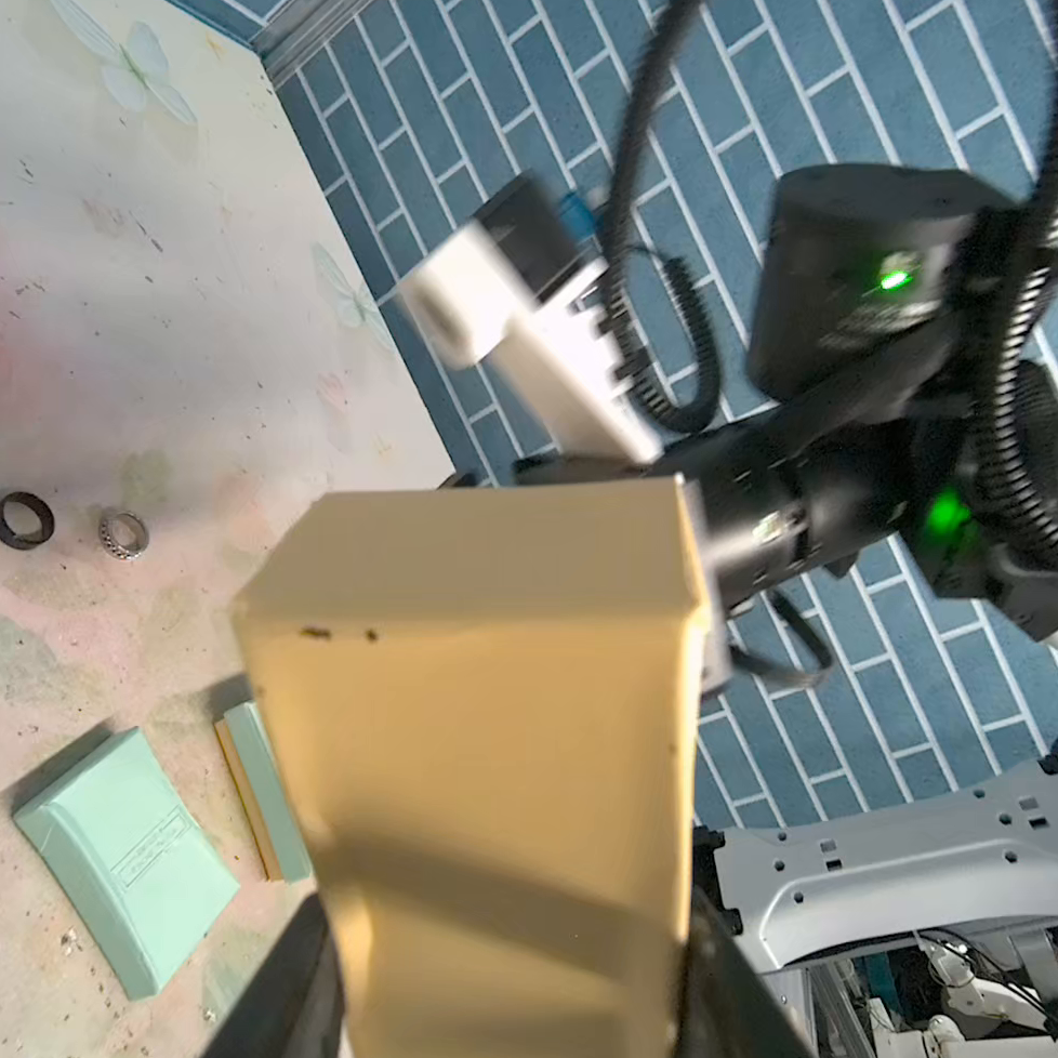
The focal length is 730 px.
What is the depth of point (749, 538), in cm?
22.5
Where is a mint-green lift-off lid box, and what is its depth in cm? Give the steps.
Location: (126, 848)
Opposite edges: (72, 768), (190, 953)
Size in the image = √((190 − 72)² + (953 − 768)²) = 219 px
Real size ≈ 8.3 cm
Depth = focal length × real size ÷ size in the image = 730 × 8.3 ÷ 219 = 27.7 cm
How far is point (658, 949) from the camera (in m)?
0.078
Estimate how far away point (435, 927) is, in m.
0.080
